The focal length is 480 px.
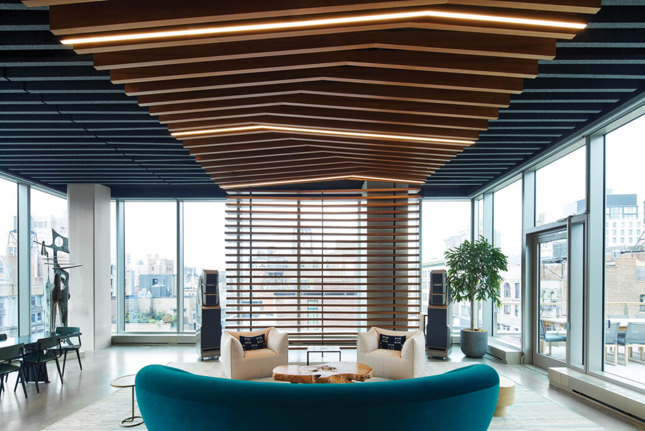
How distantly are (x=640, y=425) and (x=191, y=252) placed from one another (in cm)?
889

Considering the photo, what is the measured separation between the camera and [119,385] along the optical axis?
4.85 m

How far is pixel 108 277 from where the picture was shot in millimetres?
10477

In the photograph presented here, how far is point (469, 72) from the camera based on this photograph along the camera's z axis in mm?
3924

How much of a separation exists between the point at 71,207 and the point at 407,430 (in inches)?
393

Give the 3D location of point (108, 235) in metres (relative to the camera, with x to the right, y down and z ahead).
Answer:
(-4.67, 0.44, 10.47)

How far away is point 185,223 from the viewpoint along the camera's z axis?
36.4 ft

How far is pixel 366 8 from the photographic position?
2900mm

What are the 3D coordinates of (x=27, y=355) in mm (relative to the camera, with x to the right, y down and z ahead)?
(-4178, 1980, 6809)

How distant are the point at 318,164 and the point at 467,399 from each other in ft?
19.7

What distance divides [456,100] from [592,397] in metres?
4.05

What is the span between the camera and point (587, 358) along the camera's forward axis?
20.6 ft

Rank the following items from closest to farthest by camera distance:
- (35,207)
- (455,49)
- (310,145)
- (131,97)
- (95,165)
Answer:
(455,49)
(131,97)
(310,145)
(95,165)
(35,207)

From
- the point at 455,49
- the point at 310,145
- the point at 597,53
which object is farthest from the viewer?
the point at 310,145

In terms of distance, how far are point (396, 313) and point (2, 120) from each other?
6.61m

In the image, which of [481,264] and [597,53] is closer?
[597,53]

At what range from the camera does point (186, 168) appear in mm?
8547

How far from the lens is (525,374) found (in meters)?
7.49

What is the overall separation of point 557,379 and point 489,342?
295 centimetres

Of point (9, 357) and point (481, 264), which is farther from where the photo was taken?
point (481, 264)

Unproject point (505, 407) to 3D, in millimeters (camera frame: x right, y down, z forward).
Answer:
(2013, 2113, 5289)

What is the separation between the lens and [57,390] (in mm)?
6656

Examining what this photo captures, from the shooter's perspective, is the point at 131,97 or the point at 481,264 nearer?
the point at 131,97
